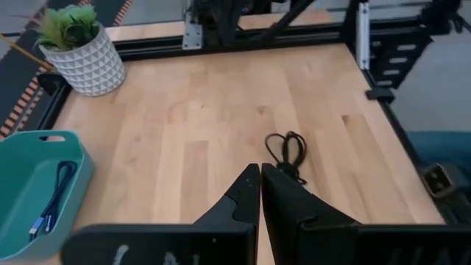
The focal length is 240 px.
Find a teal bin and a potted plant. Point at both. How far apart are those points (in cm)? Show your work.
Teal bin: at (32, 155), depth ≈ 43.8 cm
Potted plant: at (74, 41), depth ≈ 48.5 cm
Offset across the image ≈ 23.5 cm
Depth offset = 48.5 - 43.8 = 4.7 cm
Total distance = sqrt(offset across the image^2 + depth offset^2) = sqrt(23.5^2 + 4.7^2) = 24.0 cm
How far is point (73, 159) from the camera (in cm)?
46.0
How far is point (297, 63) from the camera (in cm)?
60.4
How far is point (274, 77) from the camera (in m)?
0.577
